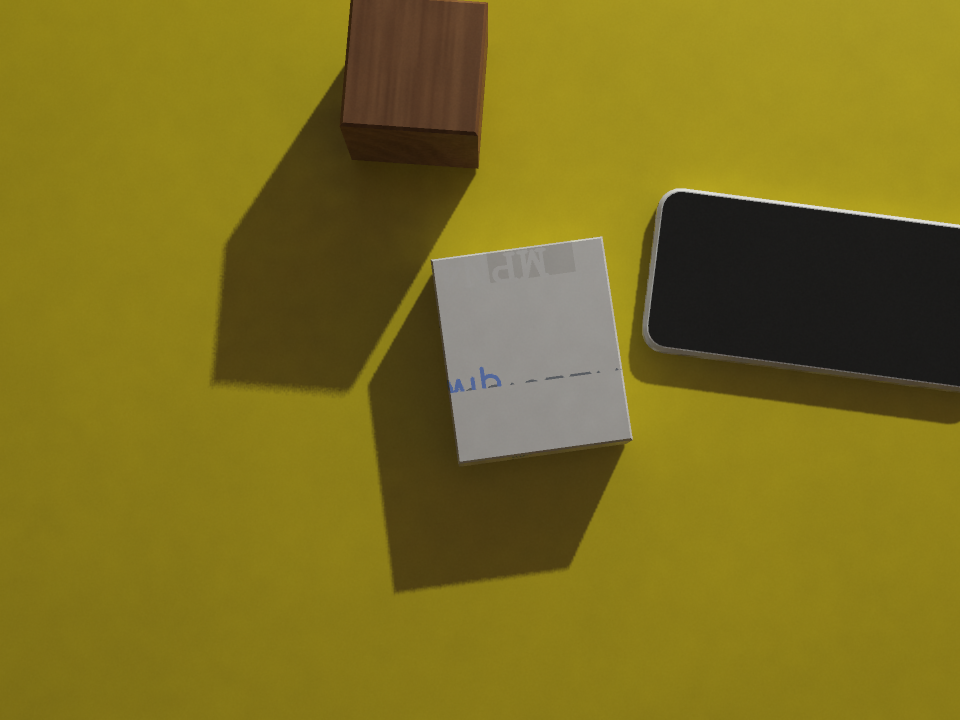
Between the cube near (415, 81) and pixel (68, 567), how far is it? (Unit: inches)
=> 10 inches
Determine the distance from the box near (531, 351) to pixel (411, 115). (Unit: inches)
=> 4 inches
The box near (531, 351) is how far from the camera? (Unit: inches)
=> 23 inches
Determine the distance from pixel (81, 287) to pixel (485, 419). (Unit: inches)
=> 7 inches
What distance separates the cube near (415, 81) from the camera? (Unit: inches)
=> 22 inches
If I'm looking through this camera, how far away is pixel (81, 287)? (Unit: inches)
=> 24 inches
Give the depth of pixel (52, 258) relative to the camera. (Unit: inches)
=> 24 inches
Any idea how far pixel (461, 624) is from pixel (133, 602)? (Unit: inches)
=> 5 inches
